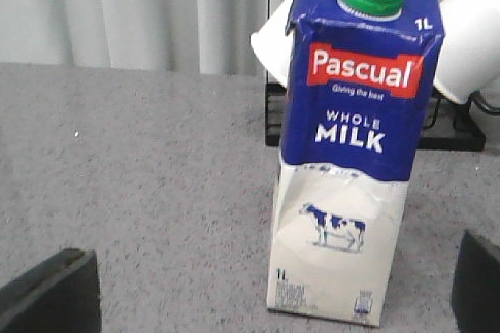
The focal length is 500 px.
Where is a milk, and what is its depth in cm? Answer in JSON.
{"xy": [362, 67], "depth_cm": 24.4}
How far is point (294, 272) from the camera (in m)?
0.310
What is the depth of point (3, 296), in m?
0.076
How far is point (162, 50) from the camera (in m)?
0.668
